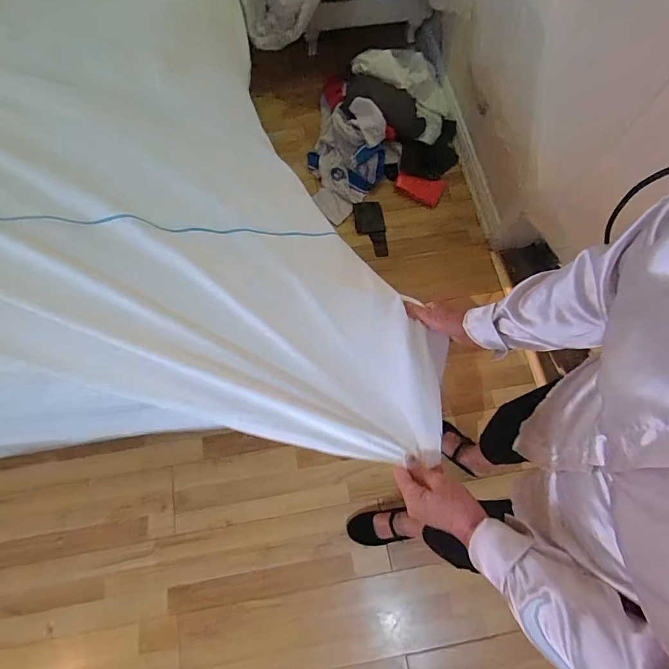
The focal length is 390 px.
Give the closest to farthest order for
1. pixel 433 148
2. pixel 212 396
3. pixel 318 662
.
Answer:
pixel 212 396
pixel 318 662
pixel 433 148

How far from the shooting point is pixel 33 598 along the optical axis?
3.477 feet

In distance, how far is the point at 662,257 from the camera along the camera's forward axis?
0.242 m

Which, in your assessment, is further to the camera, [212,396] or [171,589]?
[171,589]

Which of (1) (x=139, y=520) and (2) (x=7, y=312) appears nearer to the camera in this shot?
(2) (x=7, y=312)

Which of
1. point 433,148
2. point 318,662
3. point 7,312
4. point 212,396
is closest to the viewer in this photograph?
point 212,396

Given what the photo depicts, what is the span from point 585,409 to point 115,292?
741mm

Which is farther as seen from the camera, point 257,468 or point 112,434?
point 257,468

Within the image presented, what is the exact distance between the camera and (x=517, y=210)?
1.393m

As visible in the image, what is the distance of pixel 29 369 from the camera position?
682mm

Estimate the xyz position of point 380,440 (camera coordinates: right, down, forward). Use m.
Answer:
(0.064, 0.148, 0.548)

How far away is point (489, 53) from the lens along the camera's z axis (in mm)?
1257

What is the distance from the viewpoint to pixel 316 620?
1054 millimetres

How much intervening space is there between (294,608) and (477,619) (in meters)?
0.489

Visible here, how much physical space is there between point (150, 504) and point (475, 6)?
1.840 meters

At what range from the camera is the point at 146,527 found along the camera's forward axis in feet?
3.633

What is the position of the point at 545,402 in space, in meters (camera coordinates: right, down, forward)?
(0.311, 0.100, 0.576)

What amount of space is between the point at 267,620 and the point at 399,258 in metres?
1.177

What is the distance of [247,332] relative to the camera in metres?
0.699

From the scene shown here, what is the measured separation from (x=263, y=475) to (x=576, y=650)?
94.4cm

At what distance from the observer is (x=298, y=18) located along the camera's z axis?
145.1 cm

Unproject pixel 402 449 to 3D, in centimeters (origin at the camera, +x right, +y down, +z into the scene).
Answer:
(9.3, 15.8, 53.7)

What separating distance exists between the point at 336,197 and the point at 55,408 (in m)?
1.094
